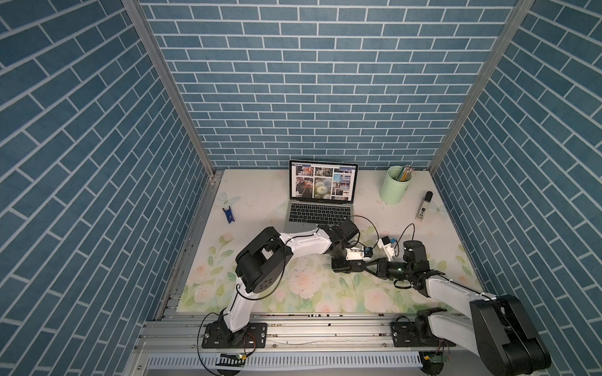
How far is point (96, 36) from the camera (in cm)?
60.5
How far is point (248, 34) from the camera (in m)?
0.78
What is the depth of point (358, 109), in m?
0.99
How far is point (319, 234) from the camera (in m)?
0.66
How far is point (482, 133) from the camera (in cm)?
91.0
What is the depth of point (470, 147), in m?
0.97
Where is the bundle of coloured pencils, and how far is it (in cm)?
(405, 174), 100.5 cm
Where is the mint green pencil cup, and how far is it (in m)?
(393, 191), 1.055 m
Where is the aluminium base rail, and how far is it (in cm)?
(301, 331), 76.8 cm
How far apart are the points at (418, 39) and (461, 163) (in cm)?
55.2
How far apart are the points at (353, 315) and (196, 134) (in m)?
1.01
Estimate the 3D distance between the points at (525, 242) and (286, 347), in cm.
81.9
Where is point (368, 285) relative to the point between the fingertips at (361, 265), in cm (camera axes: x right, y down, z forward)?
2.8, 7.6, 1.0
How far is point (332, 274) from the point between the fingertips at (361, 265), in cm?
11.8
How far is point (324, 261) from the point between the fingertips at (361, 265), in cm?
15.2
